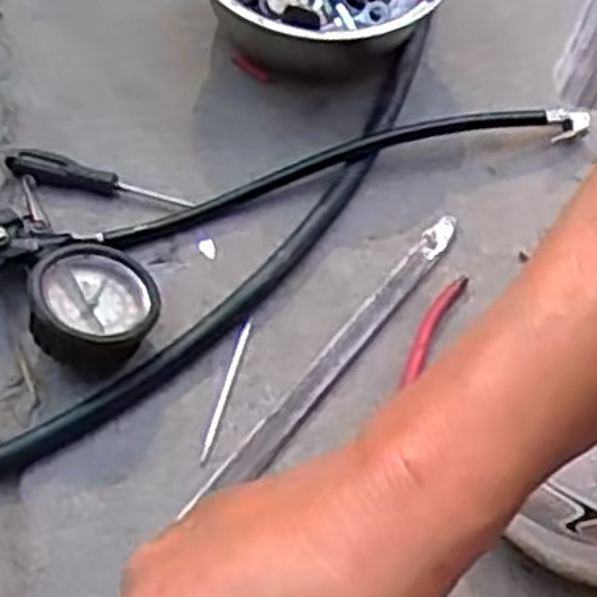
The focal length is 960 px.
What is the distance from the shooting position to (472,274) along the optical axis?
0.608 metres

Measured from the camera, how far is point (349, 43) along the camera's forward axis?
60.0 centimetres

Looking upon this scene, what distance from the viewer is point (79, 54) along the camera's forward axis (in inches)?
25.69

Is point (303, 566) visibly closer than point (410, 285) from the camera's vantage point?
Yes

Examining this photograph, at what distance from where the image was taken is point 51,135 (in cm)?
61.9

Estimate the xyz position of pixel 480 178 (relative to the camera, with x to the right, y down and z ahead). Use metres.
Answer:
(0.121, -0.080, 0.644)

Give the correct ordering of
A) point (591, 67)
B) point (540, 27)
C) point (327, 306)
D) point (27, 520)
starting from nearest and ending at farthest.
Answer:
point (591, 67) < point (27, 520) < point (327, 306) < point (540, 27)

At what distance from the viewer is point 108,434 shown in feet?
1.781

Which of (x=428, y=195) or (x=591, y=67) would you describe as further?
(x=428, y=195)

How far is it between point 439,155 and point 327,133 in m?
0.084

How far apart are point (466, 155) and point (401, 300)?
0.396 feet

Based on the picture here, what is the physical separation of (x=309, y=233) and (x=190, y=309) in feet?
0.291

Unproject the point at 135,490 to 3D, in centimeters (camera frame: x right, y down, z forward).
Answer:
(-9.0, 10.6, 53.1)

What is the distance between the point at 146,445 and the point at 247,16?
267 mm

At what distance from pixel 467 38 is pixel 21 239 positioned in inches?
13.83

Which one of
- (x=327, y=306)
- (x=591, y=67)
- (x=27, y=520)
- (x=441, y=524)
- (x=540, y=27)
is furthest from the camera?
(x=540, y=27)

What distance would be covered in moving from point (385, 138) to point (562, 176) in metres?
0.126

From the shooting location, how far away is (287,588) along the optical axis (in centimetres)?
24.7

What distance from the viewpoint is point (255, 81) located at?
0.666 m

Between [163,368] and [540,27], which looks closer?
[163,368]

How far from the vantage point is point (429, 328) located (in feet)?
1.928

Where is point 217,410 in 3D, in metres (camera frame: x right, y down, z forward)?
(-0.047, 0.065, 0.553)

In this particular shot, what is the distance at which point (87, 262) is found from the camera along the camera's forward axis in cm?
55.1
